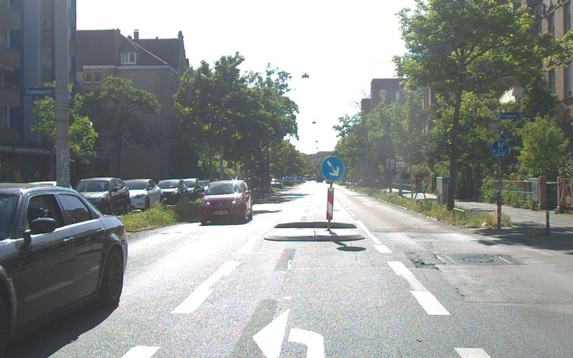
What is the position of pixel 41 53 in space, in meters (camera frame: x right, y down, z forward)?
(-20.84, -10.21, 56.31)

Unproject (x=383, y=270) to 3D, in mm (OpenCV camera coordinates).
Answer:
(1519, 1367, 10378)

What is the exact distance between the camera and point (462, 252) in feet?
41.8

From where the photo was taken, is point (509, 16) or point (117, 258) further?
point (509, 16)

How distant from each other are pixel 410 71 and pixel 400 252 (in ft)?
39.0

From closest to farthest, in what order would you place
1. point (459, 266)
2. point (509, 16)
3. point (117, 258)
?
1. point (117, 258)
2. point (459, 266)
3. point (509, 16)

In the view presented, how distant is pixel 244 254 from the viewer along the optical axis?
1310 centimetres

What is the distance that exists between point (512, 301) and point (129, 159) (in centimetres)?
6811

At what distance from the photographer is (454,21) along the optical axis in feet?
76.3

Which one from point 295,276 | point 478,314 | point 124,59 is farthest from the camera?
point 124,59

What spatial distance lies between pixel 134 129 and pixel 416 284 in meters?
54.1

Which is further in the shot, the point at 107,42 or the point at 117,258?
the point at 107,42

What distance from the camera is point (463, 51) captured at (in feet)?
84.3

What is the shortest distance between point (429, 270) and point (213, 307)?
13.3ft

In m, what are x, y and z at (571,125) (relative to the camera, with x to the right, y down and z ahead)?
(17.34, -3.10, 40.04)

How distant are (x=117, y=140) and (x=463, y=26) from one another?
42.6 m

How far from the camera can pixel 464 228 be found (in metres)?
19.9

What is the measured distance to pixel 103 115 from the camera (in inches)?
2460

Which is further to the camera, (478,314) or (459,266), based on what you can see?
(459,266)

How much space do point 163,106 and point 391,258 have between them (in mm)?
63367

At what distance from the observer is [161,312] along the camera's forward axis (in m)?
7.45

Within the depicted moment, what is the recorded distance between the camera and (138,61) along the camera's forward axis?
240ft

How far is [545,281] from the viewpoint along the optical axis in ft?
30.7
